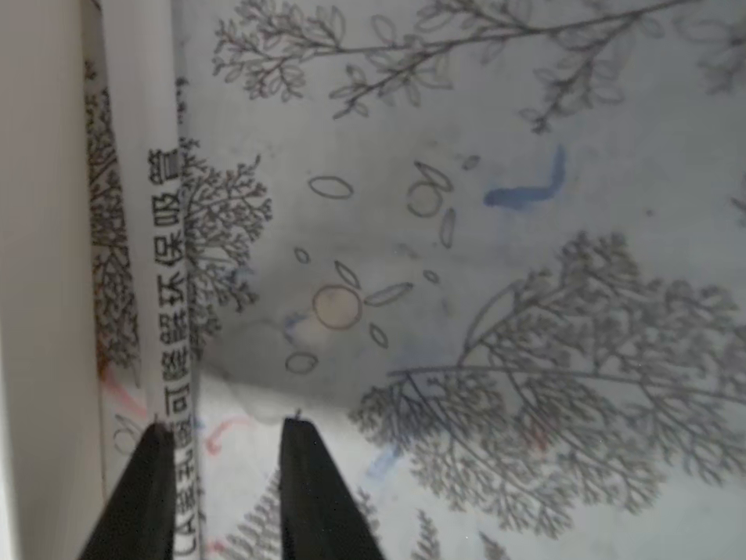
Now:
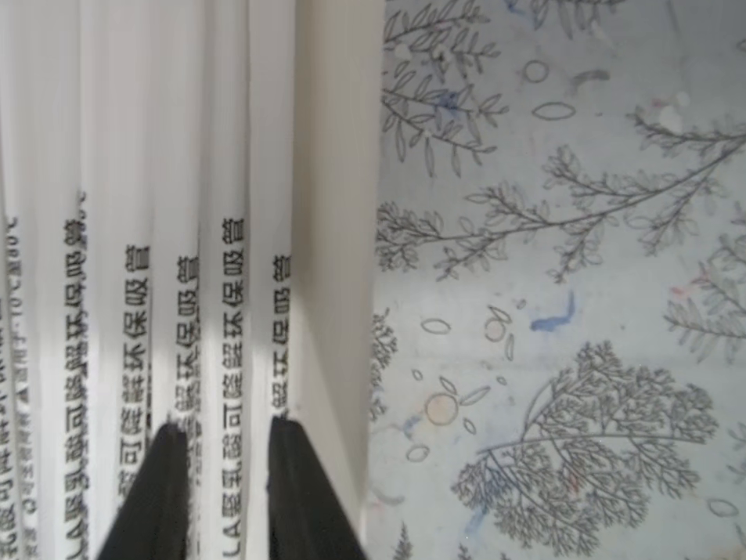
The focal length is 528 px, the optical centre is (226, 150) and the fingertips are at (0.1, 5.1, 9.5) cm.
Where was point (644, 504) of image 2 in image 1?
[655, 484]
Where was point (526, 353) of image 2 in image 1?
[474, 240]
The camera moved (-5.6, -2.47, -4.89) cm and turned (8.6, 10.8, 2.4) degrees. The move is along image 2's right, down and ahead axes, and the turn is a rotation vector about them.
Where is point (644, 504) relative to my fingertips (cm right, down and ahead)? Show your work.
In image 1: (655, 484)
Lens distortion: small
Without the rotation = (655, 484) rotated by (-8.6, -10.8, -2.4) degrees = (558, 536)
Shift in x = 558 - 644 = -86 px
Pixels from centre = 558 - 226 = 332 px
Depth = (focal length × move right - pixels from centre × move ahead) / shift = (528 × (-5.6) - 332 × (-4.89)) / (-86) = (-2956.8 - (-1623.48)) / (-86) = -1333.32 / (-86) = 15.5 cm
Right of the camera ≈ 12.3 cm
Down from the camera ≈ 9.7 cm
From the fingertips = (right, down, depth) - fingertips = (12.3, 9.7, 15.5) - (0.1, 5.1, 9.5) = (12.2, 4.6, 6.0) cm
Between the fingers? no
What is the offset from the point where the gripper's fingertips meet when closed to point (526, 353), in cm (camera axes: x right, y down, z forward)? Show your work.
In image 1: (474, 240)
Lens distortion: small
Without the rotation = (474, 240) rotated by (-8.6, -10.8, -2.4) degrees = (372, 307)
Shift in x = 372 - 526 = -154 px
Pixels from centre = 372 - 226 = 146 px
Depth = (focal length × move right - pixels from centre × move ahead) / shift = (528 × (-5.6) - 146 × (-4.89)) / (-154) = (-2956.8 - (-713.94)) / (-154) = -2242.86 / (-154) = 14.6 cm
Right of the camera ≈ 8.3 cm
Down from the camera ≈ 5.2 cm
From the fingertips = (right, down, depth) - fingertips = (8.3, 5.2, 14.6) - (0.1, 5.1, 9.5) = (8.2, 0.1, 5.1) cm
Between the fingers? no
